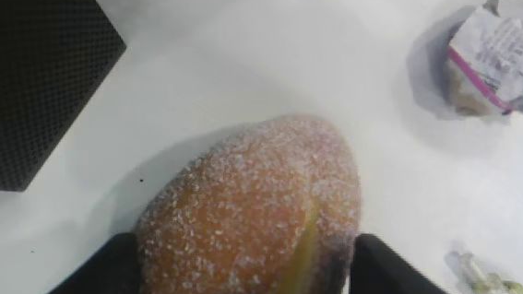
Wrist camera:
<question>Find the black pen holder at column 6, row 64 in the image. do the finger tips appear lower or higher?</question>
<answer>Lower</answer>
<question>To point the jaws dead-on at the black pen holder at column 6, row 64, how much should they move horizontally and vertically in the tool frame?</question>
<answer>Left by 6.5 cm; up by 5.0 cm</answer>
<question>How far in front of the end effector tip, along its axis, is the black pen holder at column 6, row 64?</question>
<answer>2.3 cm</answer>
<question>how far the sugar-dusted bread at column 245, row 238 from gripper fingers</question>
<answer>1.8 cm</answer>
